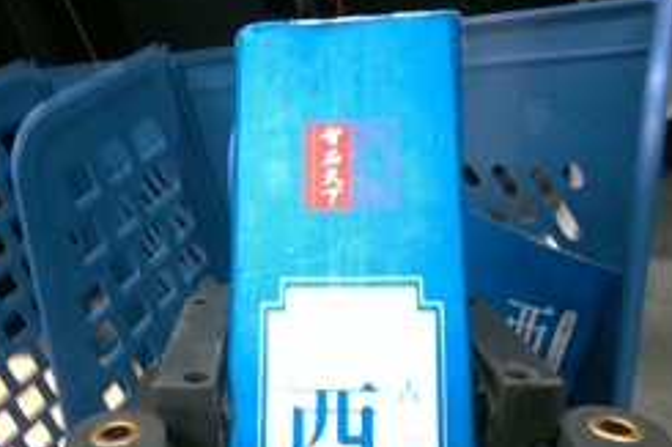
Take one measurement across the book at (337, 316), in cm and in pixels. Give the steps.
Real span ~ 3.1 cm
Edges: (231, 319), (464, 313)
Span in the image = sqrt((464 - 231)**2 + (319 - 313)**2) = 233 px
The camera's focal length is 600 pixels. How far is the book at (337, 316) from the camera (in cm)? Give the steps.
Depth = focal length * real span / span in the image = 600 * 3.1 / 233 = 8.0 cm
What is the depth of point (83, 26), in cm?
126.1
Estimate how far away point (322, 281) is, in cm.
8.0
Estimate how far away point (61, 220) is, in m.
0.196
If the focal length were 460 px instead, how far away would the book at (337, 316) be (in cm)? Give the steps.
Depth = focal length * real span / span in the image = 460 * 3.1 / 233 = 6.1 cm
